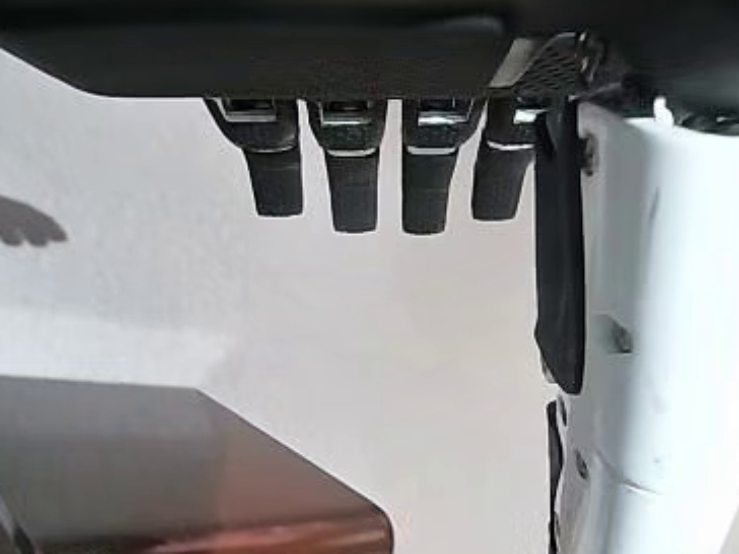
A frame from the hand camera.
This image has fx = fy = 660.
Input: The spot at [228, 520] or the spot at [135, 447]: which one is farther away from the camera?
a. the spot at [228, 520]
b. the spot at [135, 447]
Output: b
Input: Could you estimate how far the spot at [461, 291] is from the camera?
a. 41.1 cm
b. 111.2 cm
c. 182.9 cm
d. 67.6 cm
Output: b
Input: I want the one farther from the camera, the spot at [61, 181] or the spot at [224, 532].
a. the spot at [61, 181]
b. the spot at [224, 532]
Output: a
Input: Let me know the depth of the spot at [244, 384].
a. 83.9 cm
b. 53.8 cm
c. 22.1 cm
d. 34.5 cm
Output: a
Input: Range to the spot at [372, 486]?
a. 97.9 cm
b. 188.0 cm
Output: a
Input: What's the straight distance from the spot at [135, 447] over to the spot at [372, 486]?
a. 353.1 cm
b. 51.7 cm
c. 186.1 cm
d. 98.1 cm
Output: b
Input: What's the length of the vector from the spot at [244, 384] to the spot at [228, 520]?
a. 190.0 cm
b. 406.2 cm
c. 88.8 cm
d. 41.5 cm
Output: d
